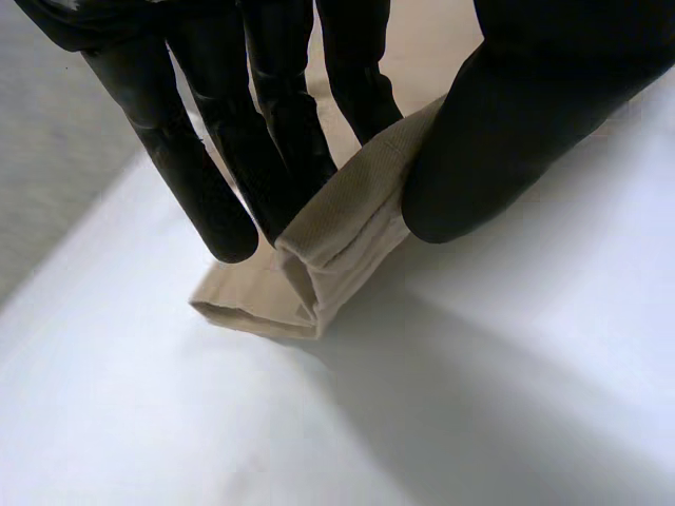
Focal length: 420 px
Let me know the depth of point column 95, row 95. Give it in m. ~0.584 m.
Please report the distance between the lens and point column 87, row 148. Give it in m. ~0.597 m.
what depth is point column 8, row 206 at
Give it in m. ~0.565 m.
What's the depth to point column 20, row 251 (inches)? ~23.2 in.
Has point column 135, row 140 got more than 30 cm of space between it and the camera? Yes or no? Yes.
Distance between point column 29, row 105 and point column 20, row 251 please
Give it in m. ~0.203 m.
